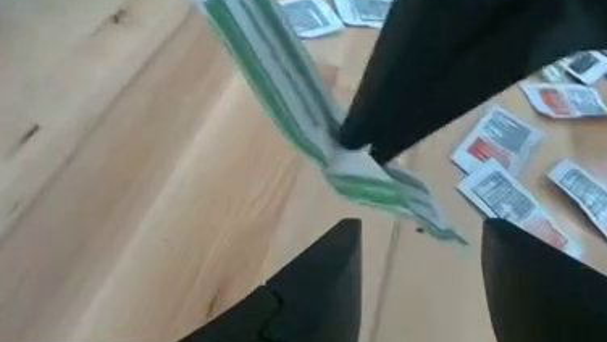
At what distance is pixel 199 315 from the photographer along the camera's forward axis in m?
0.175

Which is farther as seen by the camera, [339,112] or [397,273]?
[397,273]

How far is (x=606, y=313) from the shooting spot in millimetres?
61

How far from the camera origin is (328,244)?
92 mm

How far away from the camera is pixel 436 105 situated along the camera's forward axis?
0.349ft

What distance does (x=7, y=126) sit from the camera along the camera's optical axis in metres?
0.201

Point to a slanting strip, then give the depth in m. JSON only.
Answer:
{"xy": [270, 54], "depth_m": 0.103}

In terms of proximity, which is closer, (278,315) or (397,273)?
(278,315)

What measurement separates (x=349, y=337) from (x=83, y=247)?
12.1 centimetres

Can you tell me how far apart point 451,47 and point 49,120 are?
6.36 inches

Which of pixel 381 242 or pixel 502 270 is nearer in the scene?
pixel 502 270

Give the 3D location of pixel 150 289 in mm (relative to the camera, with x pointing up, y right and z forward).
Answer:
(-38, -48, 176)

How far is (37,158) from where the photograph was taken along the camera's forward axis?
0.196 m

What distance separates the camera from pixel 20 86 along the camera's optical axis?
0.699 feet

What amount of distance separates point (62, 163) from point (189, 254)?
0.185 feet

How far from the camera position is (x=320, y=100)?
0.109 m

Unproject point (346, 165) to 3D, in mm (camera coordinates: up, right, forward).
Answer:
(1, 9, 109)

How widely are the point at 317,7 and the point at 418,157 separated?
0.358 feet
